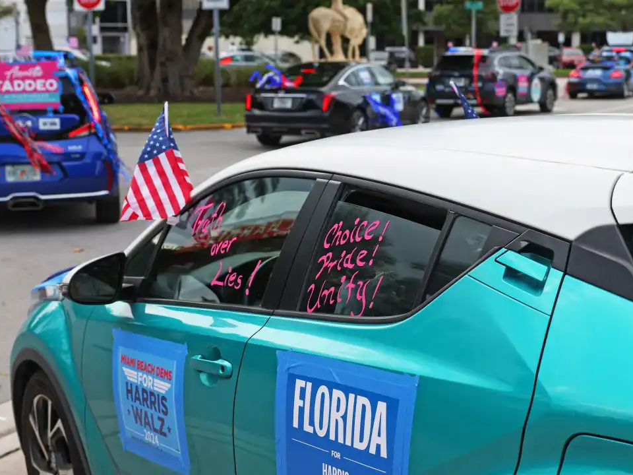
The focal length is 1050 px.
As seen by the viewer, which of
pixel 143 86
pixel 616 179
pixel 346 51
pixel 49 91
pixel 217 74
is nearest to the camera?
pixel 616 179

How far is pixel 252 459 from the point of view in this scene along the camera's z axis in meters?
2.77

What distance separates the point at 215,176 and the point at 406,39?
59427mm

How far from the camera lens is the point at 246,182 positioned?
10.5 feet

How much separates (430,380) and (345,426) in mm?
291

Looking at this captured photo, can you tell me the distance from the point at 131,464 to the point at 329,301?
42.7 inches

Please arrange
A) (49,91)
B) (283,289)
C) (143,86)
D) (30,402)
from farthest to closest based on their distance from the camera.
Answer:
(143,86), (49,91), (30,402), (283,289)

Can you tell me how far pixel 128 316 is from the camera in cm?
337

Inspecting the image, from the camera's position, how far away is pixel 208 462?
9.76 feet

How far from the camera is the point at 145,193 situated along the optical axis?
3.47 metres

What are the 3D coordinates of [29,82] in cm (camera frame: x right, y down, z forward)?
(-296, -160, 1074)

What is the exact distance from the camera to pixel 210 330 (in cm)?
299

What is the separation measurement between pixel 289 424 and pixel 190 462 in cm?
56

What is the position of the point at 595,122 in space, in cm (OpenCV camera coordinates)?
(79, -33, 300)

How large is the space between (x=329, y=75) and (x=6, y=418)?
48.8 ft

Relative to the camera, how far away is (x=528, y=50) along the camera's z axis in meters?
36.9

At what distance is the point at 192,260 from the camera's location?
3.40m

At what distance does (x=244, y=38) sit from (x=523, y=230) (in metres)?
61.6

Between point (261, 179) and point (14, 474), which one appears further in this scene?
point (14, 474)

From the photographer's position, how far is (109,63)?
3891 centimetres

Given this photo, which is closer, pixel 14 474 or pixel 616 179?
pixel 616 179

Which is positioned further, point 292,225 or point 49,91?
point 49,91

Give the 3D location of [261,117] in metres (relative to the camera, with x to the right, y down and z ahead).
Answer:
(-1.01, -2.21, 19.24)
